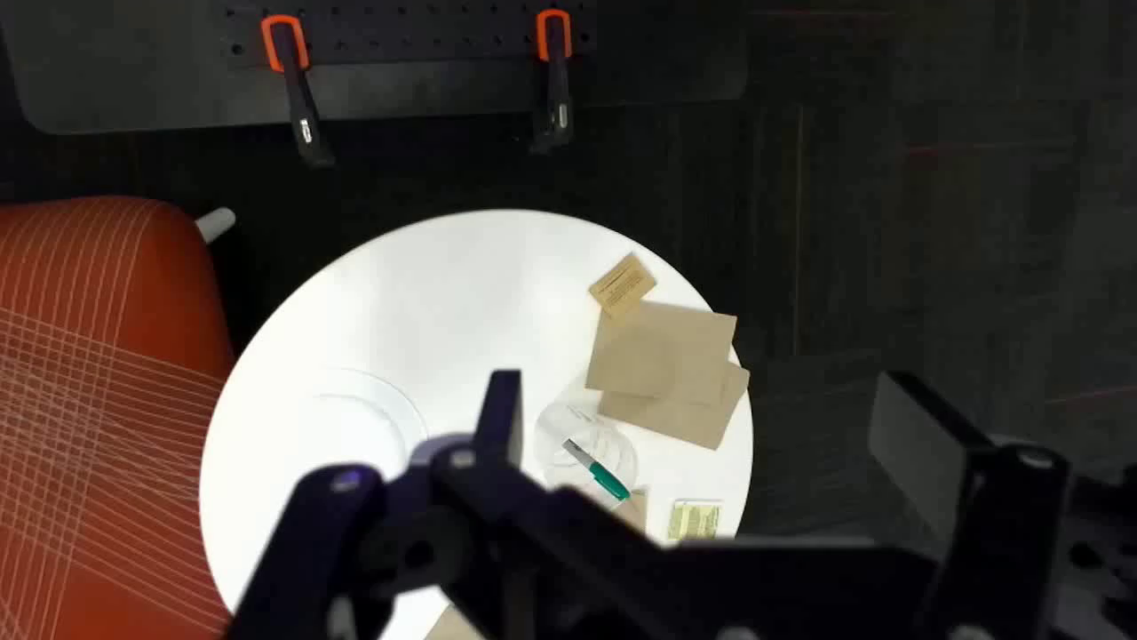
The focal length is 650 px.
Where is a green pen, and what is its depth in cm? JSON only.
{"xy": [601, 474], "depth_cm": 65.2}
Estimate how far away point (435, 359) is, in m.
0.663
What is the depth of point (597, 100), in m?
0.665
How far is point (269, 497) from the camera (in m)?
0.646
